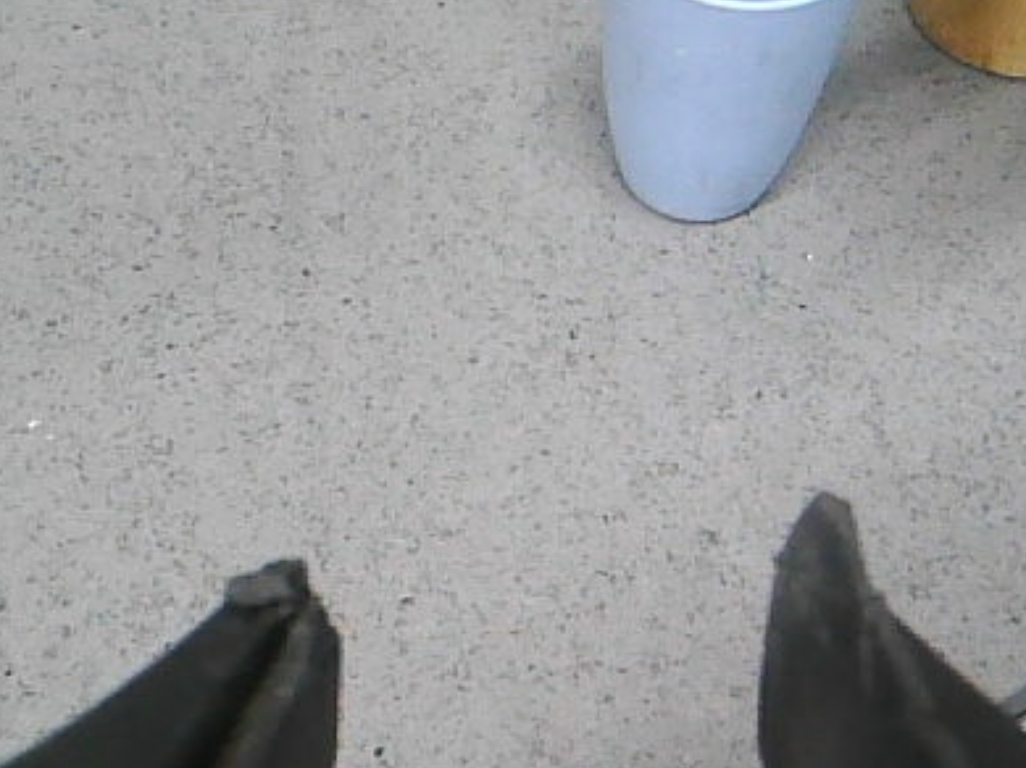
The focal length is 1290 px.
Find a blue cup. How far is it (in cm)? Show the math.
Pixel: (716, 69)
Edge pixels: (606, 23), (846, 27)
Apparent span = √((846 − 606)² + (27 − 23)²) = 240 px
Actual span ≈ 6.9 cm
Depth = focal length × actual span / apparent span = 1290 × 6.9 / 240 = 37.1 cm
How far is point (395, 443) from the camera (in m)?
0.388
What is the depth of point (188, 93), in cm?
46.7
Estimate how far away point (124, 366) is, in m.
0.400
